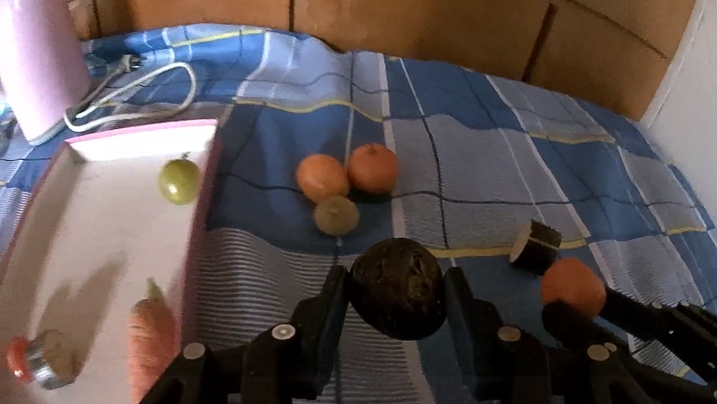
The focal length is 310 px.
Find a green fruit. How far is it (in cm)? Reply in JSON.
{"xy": [180, 175], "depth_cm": 17.0}
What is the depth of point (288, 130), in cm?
26.3
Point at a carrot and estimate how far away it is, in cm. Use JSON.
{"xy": [150, 324], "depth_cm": 10.1}
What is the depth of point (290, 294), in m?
0.160
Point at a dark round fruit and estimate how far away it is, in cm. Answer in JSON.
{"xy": [396, 287], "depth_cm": 11.0}
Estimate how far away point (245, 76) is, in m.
0.320
